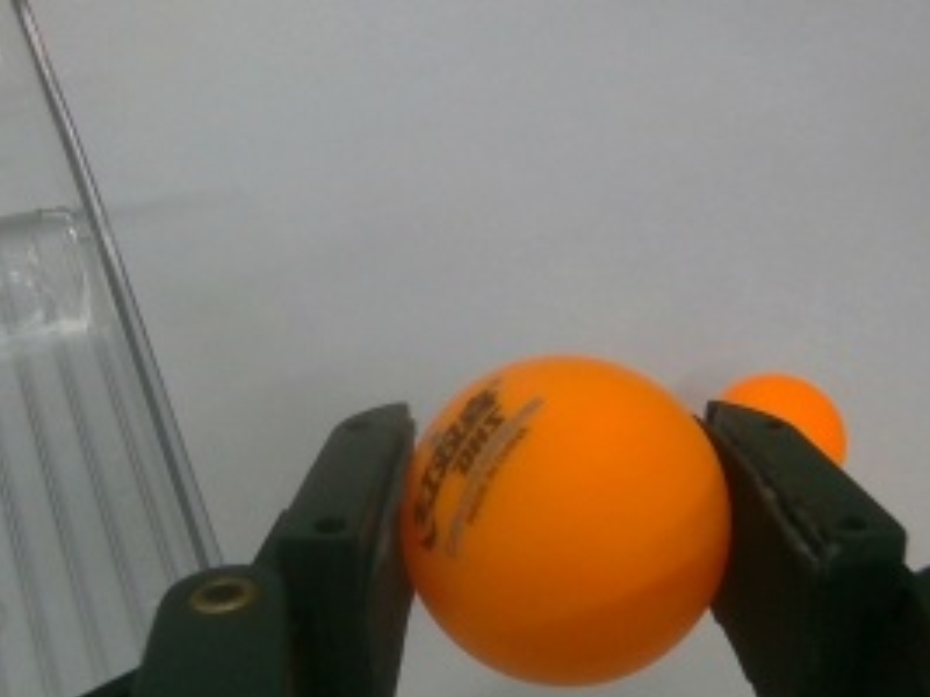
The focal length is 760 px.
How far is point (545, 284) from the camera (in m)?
0.259
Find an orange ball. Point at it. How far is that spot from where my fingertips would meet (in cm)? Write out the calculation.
Where the fingertips would meet: pixel (549, 468), depth ≈ 11.4 cm
Orange ball: pixel (569, 496), depth ≈ 7.7 cm
Forward = object depth − fingertip depth = 7.7 − 11.4 = -3.7 cm
Right of the fingertips ≈ -0.1 cm
Down from the fingertips ≈ 0.0 cm
Distance = √(forward² + right² + down²) = √((-3.7)² + (-0.1)² + 0.0²) = 3.7 cm
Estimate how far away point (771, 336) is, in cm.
26.8
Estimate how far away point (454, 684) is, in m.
0.185
